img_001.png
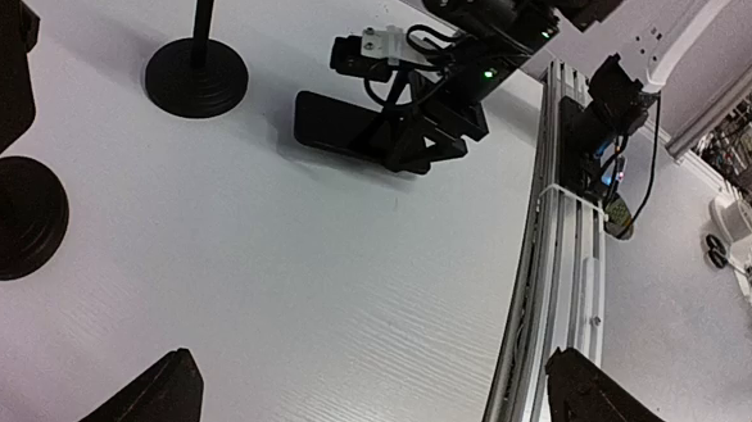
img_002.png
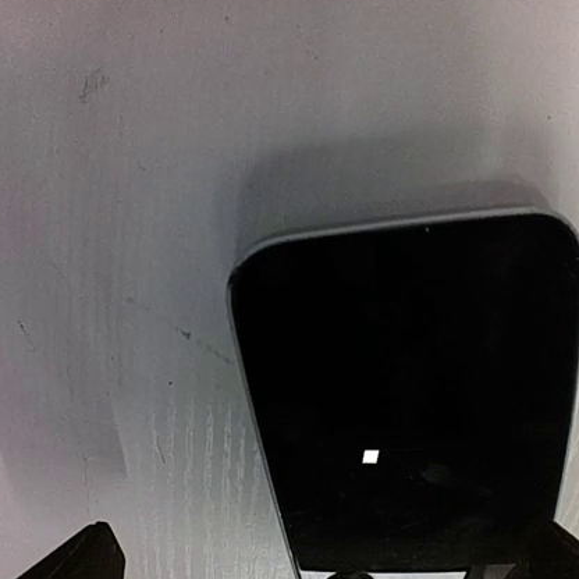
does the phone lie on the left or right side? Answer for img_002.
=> right
